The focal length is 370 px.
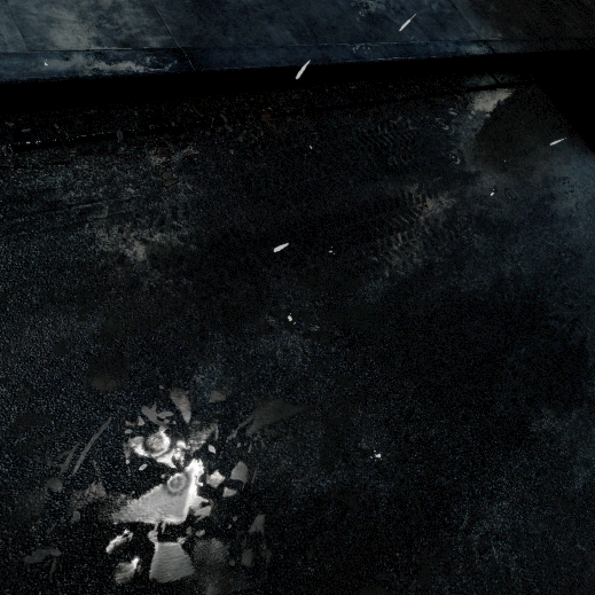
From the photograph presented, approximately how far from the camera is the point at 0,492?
2.13 meters

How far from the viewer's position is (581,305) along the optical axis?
4351mm

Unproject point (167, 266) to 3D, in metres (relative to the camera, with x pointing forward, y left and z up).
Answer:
(3.00, 1.04, 0.24)

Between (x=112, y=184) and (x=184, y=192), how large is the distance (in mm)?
565

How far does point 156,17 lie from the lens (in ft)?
12.5

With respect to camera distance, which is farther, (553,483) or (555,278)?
(555,278)

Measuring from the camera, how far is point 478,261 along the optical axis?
4121 millimetres

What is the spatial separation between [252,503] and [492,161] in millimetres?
5165

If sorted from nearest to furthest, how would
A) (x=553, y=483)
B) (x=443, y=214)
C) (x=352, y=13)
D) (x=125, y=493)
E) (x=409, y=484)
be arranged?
(x=125, y=493) < (x=409, y=484) < (x=553, y=483) < (x=443, y=214) < (x=352, y=13)

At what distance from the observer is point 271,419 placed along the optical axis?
2.73 meters

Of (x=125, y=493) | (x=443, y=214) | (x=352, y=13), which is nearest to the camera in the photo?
(x=125, y=493)

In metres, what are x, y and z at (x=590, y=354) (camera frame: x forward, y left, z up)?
(4.04, -3.34, -0.66)

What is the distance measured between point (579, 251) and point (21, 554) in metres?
6.31

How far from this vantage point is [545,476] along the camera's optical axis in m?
3.20

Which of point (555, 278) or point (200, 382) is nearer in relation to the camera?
point (200, 382)

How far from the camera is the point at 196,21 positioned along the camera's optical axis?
3.96m

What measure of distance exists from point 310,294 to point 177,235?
4.05 feet

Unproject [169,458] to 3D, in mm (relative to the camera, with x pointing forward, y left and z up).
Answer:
(2435, 847, -1065)

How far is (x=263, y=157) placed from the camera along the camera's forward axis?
12.5ft

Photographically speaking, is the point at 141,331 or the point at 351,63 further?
the point at 351,63

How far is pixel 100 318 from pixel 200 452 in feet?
3.90

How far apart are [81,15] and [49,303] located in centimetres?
278

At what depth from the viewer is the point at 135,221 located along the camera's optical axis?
308 cm
